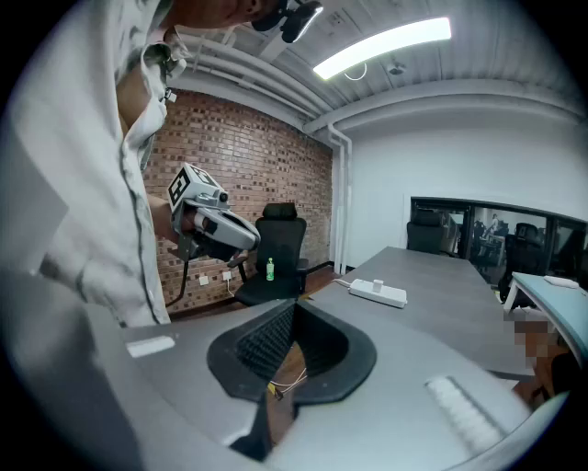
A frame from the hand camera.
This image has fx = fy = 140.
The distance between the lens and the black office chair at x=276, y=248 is 49.2 inches.
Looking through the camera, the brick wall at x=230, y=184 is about 50.4 inches away.
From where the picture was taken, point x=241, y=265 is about 43.2 inches away.
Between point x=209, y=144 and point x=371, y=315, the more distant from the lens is point x=209, y=144.
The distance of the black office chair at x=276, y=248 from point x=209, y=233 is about 43.1 inches.
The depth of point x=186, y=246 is 7.6 inches.
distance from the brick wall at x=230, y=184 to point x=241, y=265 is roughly 31.7 inches
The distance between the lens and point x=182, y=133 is 34.7 inches.
